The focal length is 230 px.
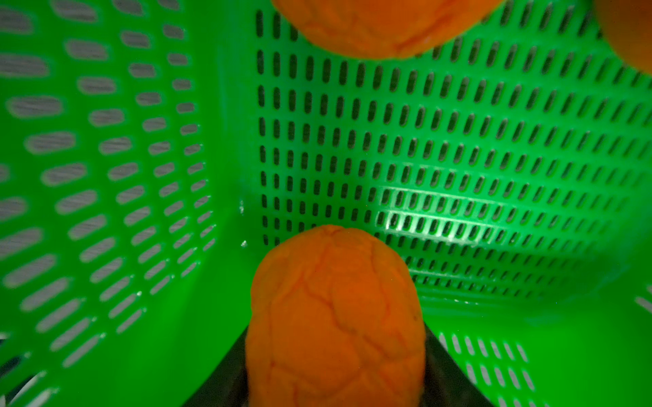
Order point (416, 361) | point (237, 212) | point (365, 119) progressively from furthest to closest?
point (237, 212)
point (365, 119)
point (416, 361)

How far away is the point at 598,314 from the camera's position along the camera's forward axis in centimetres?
12.0

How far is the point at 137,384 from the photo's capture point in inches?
3.11

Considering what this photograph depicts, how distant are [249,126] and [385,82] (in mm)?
58

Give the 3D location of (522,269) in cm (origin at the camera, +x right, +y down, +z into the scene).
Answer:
(10.1, 3.6, 12.0)

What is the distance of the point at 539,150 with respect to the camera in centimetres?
9.4

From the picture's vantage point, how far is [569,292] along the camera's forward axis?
0.125m

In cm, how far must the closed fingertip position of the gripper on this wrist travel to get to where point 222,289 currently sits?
5.6

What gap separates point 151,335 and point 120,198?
2.02 inches

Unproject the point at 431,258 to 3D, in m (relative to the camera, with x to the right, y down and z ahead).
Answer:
(0.053, 0.031, 0.121)

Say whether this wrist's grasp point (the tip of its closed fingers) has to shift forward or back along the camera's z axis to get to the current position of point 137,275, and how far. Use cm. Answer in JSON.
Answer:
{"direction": "back", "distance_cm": 1.8}

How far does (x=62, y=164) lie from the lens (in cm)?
5.3

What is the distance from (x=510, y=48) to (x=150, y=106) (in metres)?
0.121

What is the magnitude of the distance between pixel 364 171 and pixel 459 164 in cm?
4.1

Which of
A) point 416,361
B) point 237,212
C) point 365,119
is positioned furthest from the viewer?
point 237,212

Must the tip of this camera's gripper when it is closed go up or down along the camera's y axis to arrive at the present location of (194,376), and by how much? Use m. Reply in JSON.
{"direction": "down", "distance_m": 0.018}

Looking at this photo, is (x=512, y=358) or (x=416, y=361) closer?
(x=416, y=361)

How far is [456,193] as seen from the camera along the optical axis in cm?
10.4

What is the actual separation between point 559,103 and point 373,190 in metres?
0.077

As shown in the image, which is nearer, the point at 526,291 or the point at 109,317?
the point at 109,317

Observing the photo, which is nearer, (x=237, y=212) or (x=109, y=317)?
(x=109, y=317)

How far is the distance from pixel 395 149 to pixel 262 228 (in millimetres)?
76

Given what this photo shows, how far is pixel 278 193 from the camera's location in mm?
110

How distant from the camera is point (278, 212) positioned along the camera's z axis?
0.115 m

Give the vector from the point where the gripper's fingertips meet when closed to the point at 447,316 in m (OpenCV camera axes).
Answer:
(0.066, 0.015, 0.036)

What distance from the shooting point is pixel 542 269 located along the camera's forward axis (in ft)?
0.394

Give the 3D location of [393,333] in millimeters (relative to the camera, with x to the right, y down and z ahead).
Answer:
(17, 35, 61)
